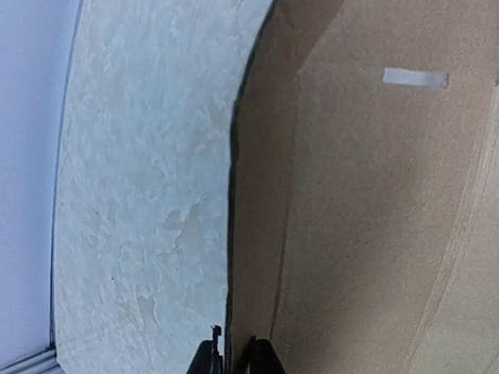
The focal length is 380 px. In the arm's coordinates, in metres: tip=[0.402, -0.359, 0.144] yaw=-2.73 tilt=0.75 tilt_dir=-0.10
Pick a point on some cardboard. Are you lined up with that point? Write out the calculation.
Cardboard: at (373, 206)
Going straight down, the gripper lands at: (364, 249)
Gap right in the image ≈ 0.003 m
Gap up in the image ≈ 0.021 m
Image right, in the arm's axes = (cos(yaw), sin(yaw)) = (cos(-2.73), sin(-2.73)) = (-0.916, -0.400)
Image up, in the arm's axes = (-sin(yaw), cos(yaw)) = (0.400, -0.916)
Move = gap right × image right + gap up × image up = 0.003 × (-0.916, -0.400) + 0.021 × (0.400, -0.916) = (0.006, -0.020) m
New position = tip + move = (0.402, -0.359) + (0.006, -0.020) = (0.408, -0.379) m
Distance to move = √(0.006² + (-0.020)²) = 0.021 m
Lined up (within 0.02 m)? 0.021 ≥ 0.02, so no
